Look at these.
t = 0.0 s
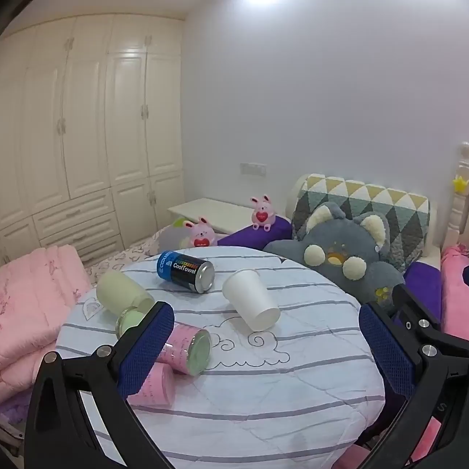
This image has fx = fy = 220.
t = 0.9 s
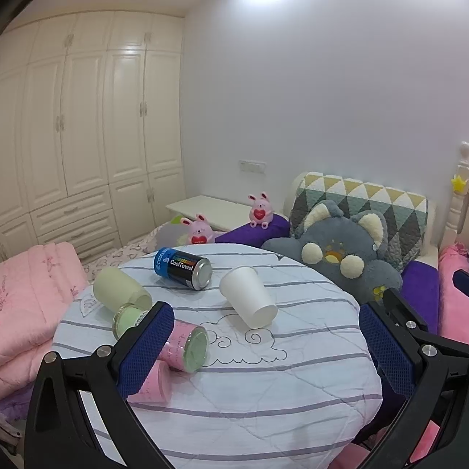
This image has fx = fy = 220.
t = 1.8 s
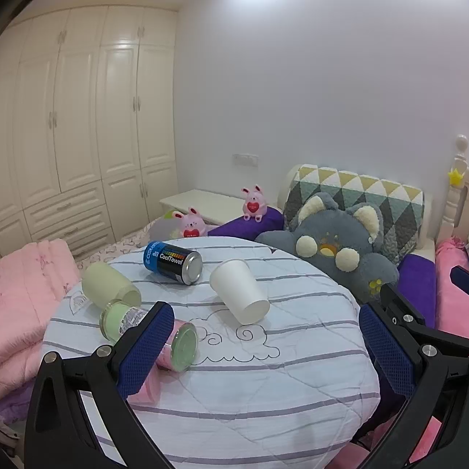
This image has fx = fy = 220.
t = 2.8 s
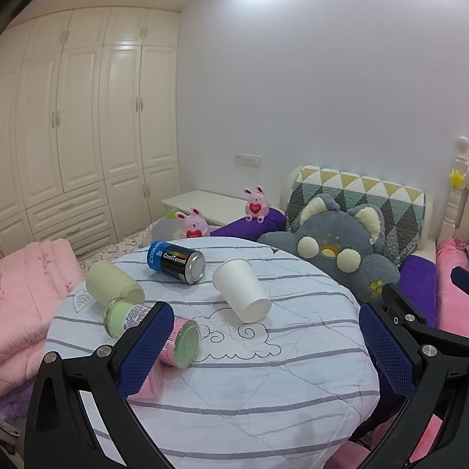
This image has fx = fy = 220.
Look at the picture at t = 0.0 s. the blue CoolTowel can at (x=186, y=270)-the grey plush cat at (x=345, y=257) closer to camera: The blue CoolTowel can.
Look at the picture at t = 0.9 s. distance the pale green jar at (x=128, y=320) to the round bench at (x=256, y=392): 195 mm.
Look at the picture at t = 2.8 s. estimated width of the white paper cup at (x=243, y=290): 58 mm.
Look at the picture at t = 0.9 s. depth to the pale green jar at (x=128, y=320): 254 mm.
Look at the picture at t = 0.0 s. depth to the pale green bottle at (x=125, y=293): 312 mm.
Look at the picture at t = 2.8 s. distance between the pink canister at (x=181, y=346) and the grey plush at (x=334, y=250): 732 mm.
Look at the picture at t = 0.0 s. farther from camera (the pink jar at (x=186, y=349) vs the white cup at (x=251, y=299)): The white cup.
